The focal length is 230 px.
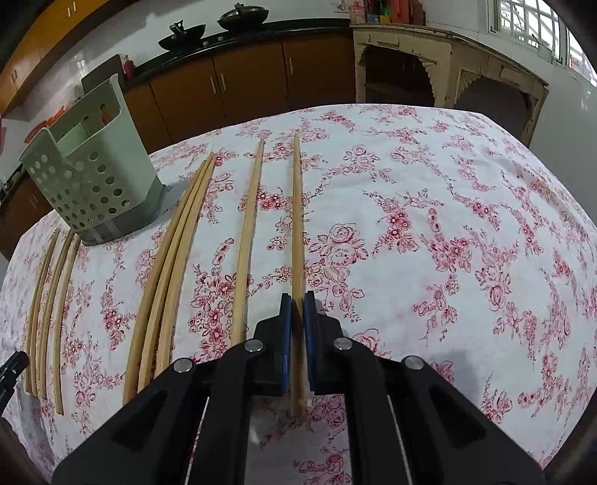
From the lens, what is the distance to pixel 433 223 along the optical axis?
15.7cm

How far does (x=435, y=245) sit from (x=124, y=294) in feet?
0.801

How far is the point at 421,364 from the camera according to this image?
6.2 cm

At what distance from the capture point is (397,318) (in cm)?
11.8

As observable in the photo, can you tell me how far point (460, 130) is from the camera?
0.265 m

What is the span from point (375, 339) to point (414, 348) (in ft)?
0.079

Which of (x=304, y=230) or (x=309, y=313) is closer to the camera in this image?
(x=309, y=313)

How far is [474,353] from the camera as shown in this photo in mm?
95

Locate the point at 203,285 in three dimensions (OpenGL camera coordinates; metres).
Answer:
(-0.063, -0.029, -0.144)

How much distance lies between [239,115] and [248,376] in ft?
4.616

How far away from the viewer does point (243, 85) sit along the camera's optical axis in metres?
1.041

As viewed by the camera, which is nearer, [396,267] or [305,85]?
[396,267]

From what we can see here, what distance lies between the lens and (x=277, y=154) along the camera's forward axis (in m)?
0.235

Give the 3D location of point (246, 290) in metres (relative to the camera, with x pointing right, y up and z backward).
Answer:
(-0.032, -0.030, -0.140)

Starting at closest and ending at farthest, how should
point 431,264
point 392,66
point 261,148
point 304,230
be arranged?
point 431,264 → point 304,230 → point 261,148 → point 392,66

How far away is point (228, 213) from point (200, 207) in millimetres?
33

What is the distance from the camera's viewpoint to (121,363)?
0.360 ft
